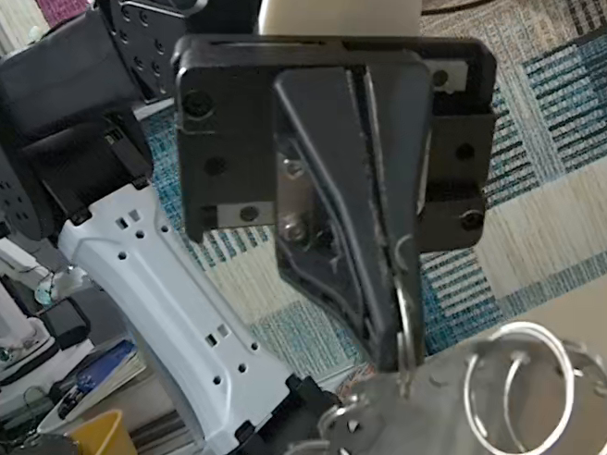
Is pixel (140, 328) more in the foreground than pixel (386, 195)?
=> no
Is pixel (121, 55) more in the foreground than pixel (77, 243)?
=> yes
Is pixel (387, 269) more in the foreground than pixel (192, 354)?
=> yes
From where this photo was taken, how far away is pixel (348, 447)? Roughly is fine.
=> 331 millimeters
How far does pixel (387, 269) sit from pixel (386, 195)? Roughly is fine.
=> 20 millimeters
